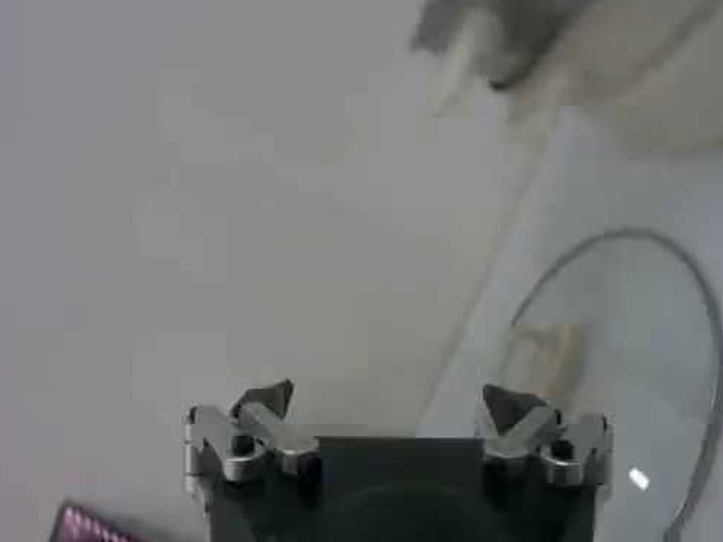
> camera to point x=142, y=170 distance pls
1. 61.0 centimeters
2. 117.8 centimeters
1
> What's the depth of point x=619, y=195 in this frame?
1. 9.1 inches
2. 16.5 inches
2
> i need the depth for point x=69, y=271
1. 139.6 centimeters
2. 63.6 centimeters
2
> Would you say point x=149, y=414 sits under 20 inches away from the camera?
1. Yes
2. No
2
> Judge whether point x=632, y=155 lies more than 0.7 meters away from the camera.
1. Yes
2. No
2
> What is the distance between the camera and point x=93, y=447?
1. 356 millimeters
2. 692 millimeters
2
